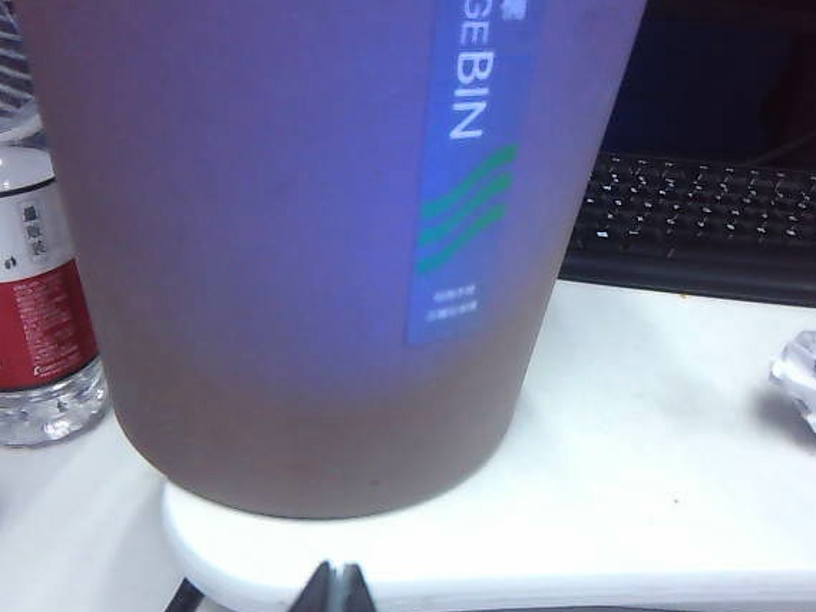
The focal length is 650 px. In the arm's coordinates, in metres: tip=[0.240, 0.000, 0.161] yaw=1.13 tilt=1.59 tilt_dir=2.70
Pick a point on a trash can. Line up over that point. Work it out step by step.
Trash can: at (306, 238)
Going straight down, the gripper lands: below the image
Offset right in the image ≈ -0.015 m
Offset up in the image ≈ 0.081 m
Image right, in the arm's axes = (cos(yaw), sin(yaw)) = (cos(1.13), sin(1.13)) = (0.427, 0.904)
Image up, in the arm's axes = (-sin(yaw), cos(yaw)) = (-0.904, 0.427)
Move = offset right × image right + offset up × image up = -0.015 × (0.427, 0.904) + 0.081 × (-0.904, 0.427) = (-0.080, 0.021) m
New position = tip + move = (0.240, 0.000) + (-0.080, 0.021) = (0.160, 0.021) m
Length of the move = √((-0.080)² + 0.021²) = 0.083 m
Lined up to begin with (within 0.02 m)? 0.083 ≥ 0.02, so no
